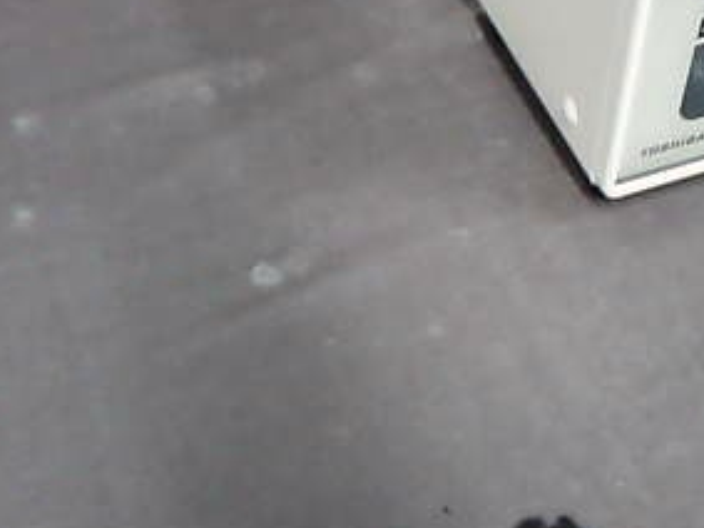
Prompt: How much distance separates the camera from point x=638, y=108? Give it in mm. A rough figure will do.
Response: I'd estimate 563mm.

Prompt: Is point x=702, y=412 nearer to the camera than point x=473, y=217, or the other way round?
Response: Point x=702, y=412 is closer.

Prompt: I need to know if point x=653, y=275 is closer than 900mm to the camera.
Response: Yes.

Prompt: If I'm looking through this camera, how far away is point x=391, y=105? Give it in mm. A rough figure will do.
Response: Depth: 699mm.

